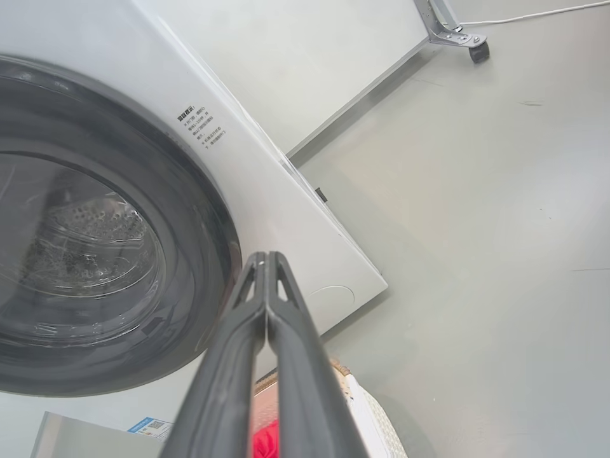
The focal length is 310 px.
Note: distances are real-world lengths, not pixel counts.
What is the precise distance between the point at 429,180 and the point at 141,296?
65.6cm

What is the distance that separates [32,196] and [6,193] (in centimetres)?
2.7

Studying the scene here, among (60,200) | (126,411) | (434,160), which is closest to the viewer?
(60,200)

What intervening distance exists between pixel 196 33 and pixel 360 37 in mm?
462

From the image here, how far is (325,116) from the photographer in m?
1.052

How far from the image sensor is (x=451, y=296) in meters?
0.543

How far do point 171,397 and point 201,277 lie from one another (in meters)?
0.315

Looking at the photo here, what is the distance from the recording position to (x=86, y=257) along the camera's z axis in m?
0.439

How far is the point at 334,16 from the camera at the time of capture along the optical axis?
90.5 centimetres

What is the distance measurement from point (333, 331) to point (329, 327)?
32 millimetres

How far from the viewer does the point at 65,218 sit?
40.0 cm

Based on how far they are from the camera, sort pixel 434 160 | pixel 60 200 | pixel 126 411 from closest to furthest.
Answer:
pixel 60 200
pixel 126 411
pixel 434 160

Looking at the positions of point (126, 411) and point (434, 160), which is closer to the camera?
point (126, 411)

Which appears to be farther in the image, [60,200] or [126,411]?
[126,411]

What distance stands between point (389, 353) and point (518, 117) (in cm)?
58.1

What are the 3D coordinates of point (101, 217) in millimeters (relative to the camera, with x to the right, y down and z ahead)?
(-281, -17, 411)

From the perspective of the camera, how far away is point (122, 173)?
1.137 ft

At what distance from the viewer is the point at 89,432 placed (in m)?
0.930

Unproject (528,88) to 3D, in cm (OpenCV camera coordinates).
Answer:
(50.3, -31.6, 75.4)

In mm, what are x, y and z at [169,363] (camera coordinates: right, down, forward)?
(-223, 221, 481)

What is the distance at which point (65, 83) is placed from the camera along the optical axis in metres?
0.283

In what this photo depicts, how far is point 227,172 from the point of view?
396mm
